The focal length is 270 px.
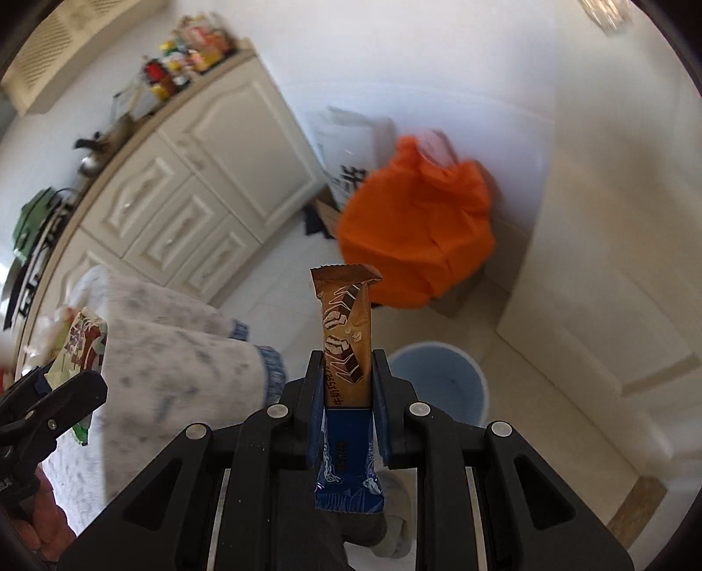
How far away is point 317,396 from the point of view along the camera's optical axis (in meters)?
0.09

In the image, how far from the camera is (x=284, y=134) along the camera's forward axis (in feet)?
2.94

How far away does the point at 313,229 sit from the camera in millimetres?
1149

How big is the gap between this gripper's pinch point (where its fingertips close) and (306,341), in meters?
0.83

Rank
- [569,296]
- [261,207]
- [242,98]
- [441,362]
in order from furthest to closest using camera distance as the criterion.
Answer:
[261,207] → [242,98] → [441,362] → [569,296]

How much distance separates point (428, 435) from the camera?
2.49 inches

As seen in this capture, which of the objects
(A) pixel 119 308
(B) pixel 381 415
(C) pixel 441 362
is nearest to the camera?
(B) pixel 381 415

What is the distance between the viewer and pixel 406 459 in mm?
63

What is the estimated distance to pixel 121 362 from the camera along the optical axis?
0.19 metres

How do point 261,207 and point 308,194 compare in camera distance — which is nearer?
point 261,207

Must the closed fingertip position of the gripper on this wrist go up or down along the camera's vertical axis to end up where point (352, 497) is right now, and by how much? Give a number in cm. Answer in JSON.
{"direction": "down", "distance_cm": 5.3}

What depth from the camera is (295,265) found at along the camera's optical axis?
1.11 metres

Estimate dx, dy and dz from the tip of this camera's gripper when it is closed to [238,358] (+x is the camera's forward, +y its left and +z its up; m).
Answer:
(0.200, 0.140, -0.055)

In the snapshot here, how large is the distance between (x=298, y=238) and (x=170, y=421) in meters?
1.03

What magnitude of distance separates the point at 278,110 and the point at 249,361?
0.89 m

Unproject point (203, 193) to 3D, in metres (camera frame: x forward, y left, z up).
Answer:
(0.822, 0.497, 0.333)

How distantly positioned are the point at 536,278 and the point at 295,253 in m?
0.94

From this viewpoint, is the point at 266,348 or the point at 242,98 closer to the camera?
the point at 266,348

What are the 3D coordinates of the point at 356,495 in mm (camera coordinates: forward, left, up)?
(91, -5, -89)

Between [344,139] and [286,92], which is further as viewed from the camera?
[286,92]

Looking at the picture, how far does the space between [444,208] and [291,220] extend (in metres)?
0.81

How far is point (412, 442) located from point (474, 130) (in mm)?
534

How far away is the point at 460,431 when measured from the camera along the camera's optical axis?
2.70 inches

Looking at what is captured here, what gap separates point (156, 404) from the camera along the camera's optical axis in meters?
0.20

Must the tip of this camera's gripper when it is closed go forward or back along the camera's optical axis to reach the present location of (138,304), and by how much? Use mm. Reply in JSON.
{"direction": "forward", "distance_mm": 158}

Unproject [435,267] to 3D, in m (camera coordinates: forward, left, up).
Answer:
(0.498, -0.173, 0.040)

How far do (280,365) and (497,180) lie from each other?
538 millimetres
